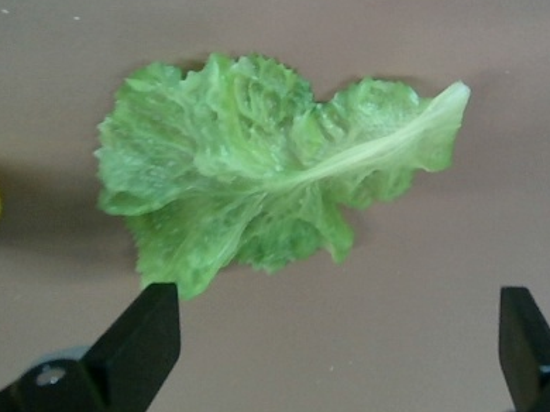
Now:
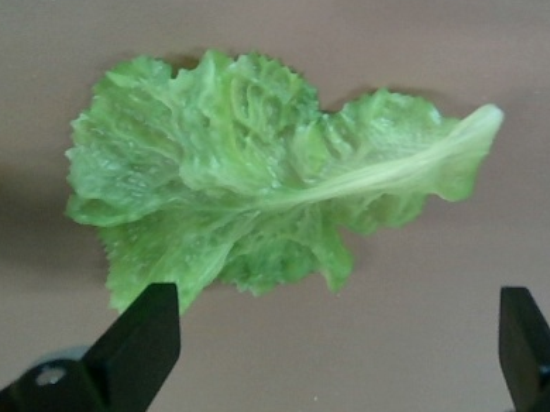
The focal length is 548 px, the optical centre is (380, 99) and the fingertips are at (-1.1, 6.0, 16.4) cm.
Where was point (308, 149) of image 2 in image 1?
[305, 135]
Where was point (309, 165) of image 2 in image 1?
[307, 149]
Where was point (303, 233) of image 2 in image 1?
[306, 210]
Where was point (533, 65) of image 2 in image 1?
[500, 48]
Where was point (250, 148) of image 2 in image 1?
[254, 138]
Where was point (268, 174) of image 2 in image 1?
[272, 160]
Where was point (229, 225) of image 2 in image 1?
[240, 206]
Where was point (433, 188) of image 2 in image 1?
[416, 161]
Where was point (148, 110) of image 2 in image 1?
[164, 110]
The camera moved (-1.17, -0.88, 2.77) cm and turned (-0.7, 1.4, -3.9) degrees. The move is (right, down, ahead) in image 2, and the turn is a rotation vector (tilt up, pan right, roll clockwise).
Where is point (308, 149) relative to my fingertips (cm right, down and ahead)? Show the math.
In image 1: (305, 135)
Lens distortion: small
Without the rotation = (305, 135) rotated by (0.7, -1.4, 3.9) degrees = (289, 123)
Parallax in y = 123 - 149 = -26 px
Pixels from centre = 123 - 99 = 24 px
Depth = (focal length · move down - pixels from centre · move ahead) / parallax = (548 · (-0.88) - 24 · 2.77) / (-26) = (-482.24 - 66.48) / (-26) = -548.72 / (-26) = 21.1 cm
Right of the camera = (x - centre x) · depth / focal length = (308 - 380) · 21.1 / 548 = -2.8 cm
Down from the camera = (y - centre y) · depth / focal length = (149 - 99) · 21.1 / 548 = 1.9 cm
Offset = (right, down, depth) - fingertips = (-2.8, 1.9, 21.1) - (-1.1, 6.0, 16.4) = (-1.7, -4.1, 4.7) cm
Between the fingers? no
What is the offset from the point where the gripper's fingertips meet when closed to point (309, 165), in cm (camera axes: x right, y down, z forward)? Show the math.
In image 1: (307, 149)
Lens distortion: small
Without the rotation = (307, 149) rotated by (0.7, -1.4, 3.9) degrees = (290, 137)
Parallax in y = 137 - 165 = -28 px
Pixels from centre = 137 - 99 = 38 px
Depth = (focal length · move down - pixels from centre · move ahead) / parallax = (548 · (-0.88) - 38 · 2.77) / (-28) = (-482.24 - 105.26) / (-28) = -587.5 / (-28) = 21.0 cm
Right of the camera = (x - centre x) · depth / focal length = (309 - 380) · 21.0 / 548 = -2.7 cm
Down from the camera = (y - centre y) · depth / focal length = (165 - 99) · 21.0 / 548 = 2.5 cm
Offset = (right, down, depth) - fingertips = (-2.7, 2.5, 21.0) - (-1.1, 6.0, 16.4) = (-1.6, -3.5, 4.6) cm
Between the fingers? no
